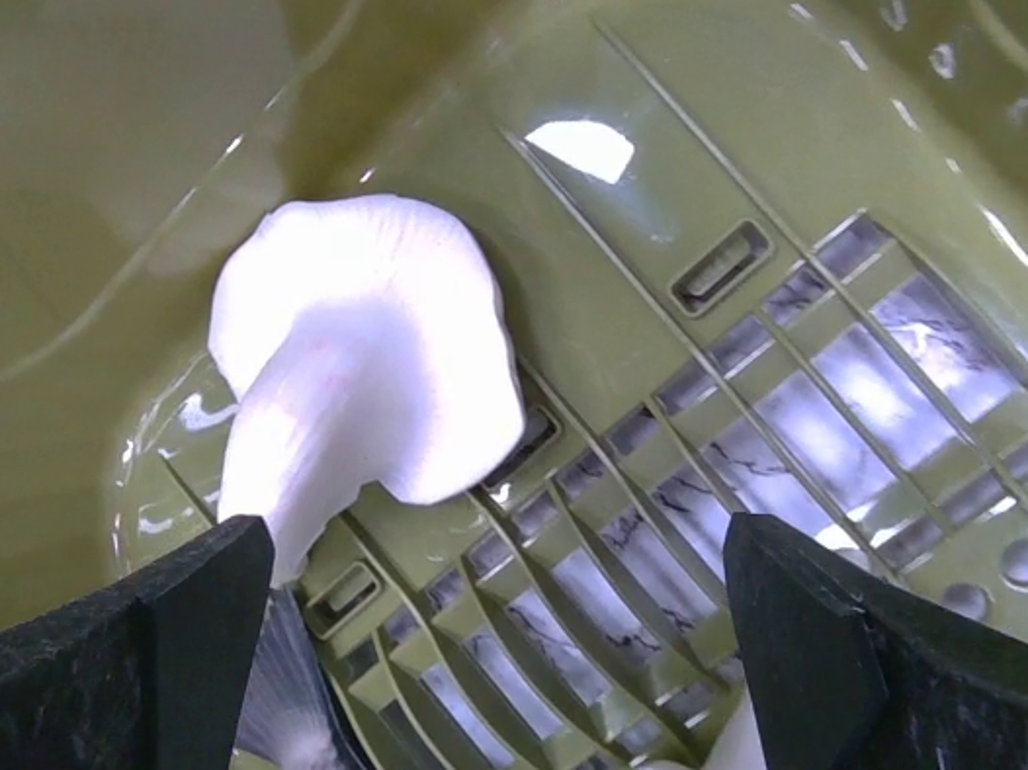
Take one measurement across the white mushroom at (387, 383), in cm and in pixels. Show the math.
Physical span ≈ 6.0 cm
Edge pixels: (238, 398), (514, 371)
Span in pixels = sqrt((514 - 238)^2 + (398 - 371)^2) = 277 px
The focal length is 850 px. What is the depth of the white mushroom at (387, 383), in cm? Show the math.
Depth = focal length * physical span / span in pixels = 850 * 6.0 / 277 = 18.4 cm
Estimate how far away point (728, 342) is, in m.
0.19
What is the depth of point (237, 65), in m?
0.16
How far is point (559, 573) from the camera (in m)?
0.21
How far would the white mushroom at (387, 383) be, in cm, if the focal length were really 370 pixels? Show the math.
Depth = focal length * physical span / span in pixels = 370 * 6.0 / 277 = 8.0 cm
